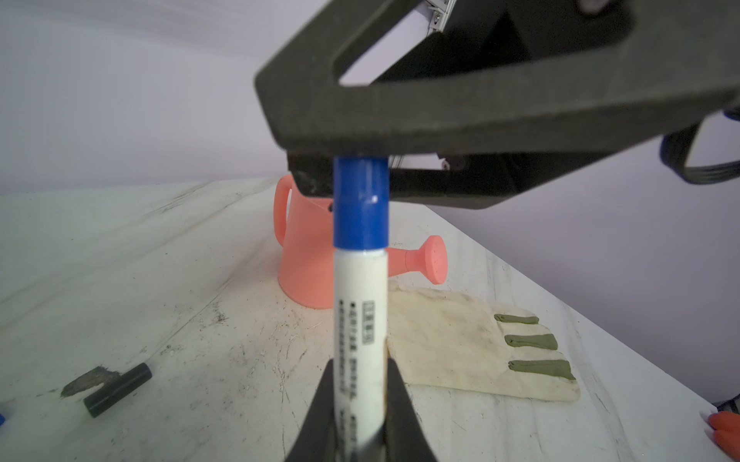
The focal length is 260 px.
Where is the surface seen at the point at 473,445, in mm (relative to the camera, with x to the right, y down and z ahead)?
(97, 179, 229)

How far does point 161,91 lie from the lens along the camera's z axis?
0.342 meters

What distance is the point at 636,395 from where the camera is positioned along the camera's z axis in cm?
33.2

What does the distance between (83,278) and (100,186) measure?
16.7 cm

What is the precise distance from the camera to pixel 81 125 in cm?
30.9

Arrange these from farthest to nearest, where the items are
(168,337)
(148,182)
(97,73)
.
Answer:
(148,182)
(97,73)
(168,337)

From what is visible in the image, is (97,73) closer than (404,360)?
No

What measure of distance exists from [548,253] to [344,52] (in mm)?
614

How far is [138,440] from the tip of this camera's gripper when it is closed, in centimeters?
18.5

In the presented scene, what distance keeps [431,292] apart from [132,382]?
31.3cm

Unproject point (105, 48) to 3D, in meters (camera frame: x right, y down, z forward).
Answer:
(-0.290, -0.189, 0.292)

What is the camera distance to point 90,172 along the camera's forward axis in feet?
1.100

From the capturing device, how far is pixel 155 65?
326 mm

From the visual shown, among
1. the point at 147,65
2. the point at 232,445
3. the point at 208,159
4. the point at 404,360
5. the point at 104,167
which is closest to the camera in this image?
the point at 232,445

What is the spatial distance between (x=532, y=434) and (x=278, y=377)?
0.248 metres

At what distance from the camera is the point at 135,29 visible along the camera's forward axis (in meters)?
0.300

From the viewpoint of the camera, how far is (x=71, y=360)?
0.194 metres

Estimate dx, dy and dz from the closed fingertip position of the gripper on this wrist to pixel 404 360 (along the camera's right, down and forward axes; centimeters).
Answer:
(4.4, 7.8, 17.5)

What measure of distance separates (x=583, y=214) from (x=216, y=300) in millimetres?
603

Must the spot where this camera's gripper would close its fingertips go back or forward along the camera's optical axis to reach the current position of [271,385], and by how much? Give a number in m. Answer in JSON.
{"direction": "forward", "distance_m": 0.125}

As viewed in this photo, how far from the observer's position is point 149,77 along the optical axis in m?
0.328

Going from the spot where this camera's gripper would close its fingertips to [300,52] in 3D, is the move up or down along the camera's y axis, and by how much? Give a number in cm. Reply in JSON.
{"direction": "up", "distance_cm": 8.3}

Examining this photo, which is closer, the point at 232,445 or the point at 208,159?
the point at 232,445

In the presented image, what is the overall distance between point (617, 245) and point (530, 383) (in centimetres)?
33.2

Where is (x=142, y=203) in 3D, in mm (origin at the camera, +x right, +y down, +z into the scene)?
(-293, -29, 345)

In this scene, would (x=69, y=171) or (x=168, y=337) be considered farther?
(x=69, y=171)

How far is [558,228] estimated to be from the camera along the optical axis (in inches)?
20.04
